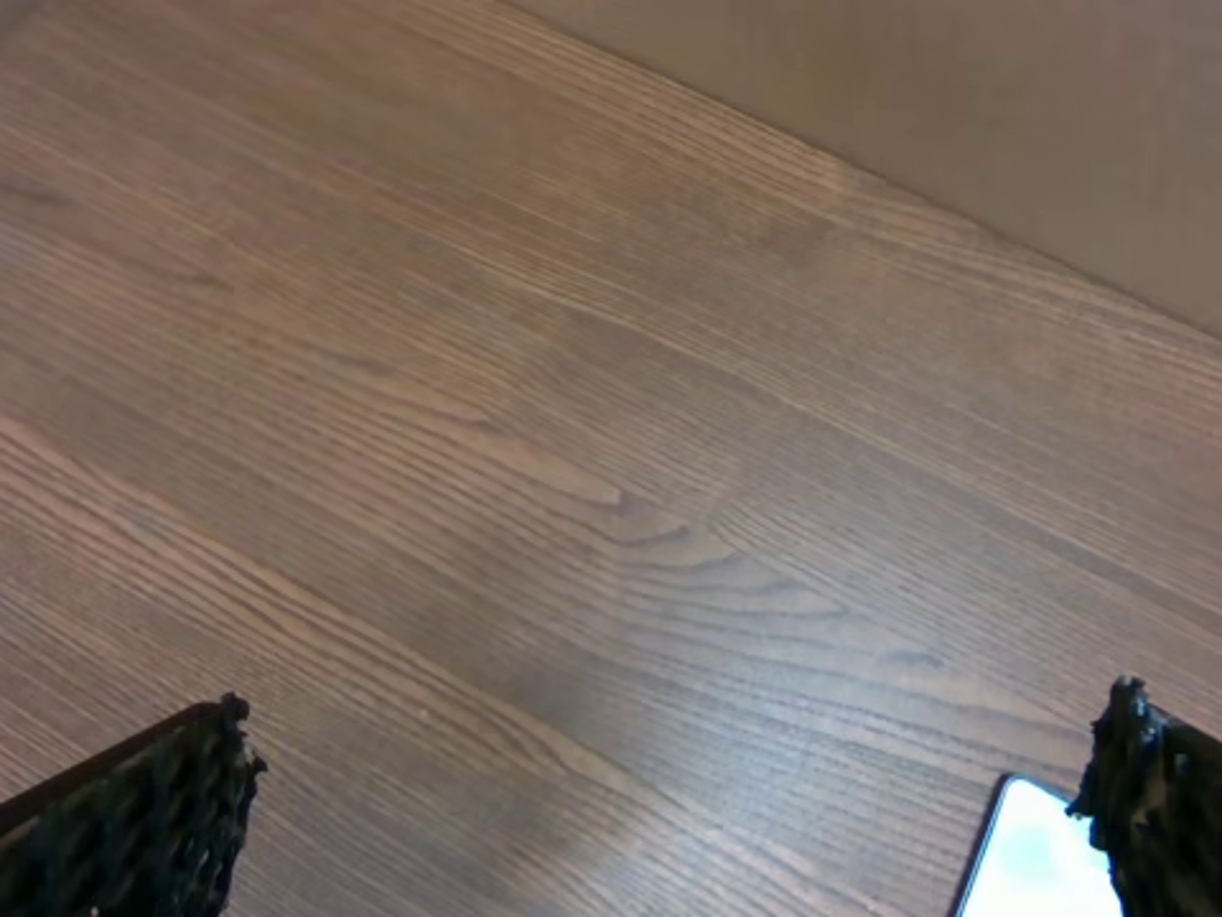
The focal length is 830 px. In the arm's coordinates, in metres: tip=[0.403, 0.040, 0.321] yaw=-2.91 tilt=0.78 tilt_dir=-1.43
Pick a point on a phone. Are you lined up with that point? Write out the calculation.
Phone: at (1039, 877)
Where the gripper would land if lowered straight down: (581, 736)
Error right in the image ≈ 0.220 m
Error up in the image ≈ -0.064 m
Image right, in the arm's axes = (cos(yaw), sin(yaw)) = (cos(-2.91), sin(-2.91)) = (-0.973, -0.230)
Image up, in the arm's axes = (-sin(yaw), cos(yaw)) = (0.230, -0.973)
Move = error right * image right + error up * image up = 0.220 * (-0.973, -0.230) + (-0.064) * (0.230, -0.973) = (-0.229, 0.012) m
New position = tip + move = (0.403, 0.040) + (-0.229, 0.012) = (0.174, 0.052) m
Length of the move = sqrt((-0.229)^2 + 0.012^2) = 0.229 m
Lined up (within 0.02 m)? 0.229 >= 0.02, so no
